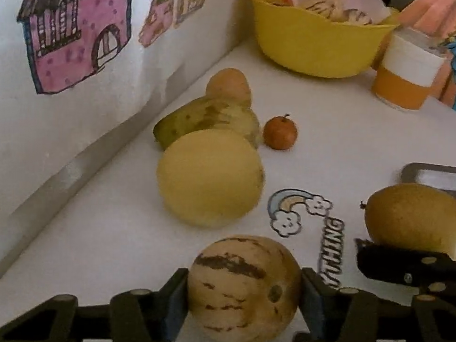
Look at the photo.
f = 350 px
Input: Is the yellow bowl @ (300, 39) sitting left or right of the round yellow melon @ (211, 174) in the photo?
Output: right
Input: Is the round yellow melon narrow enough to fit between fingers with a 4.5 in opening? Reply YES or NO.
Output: YES
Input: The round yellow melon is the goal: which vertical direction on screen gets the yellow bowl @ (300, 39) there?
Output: down
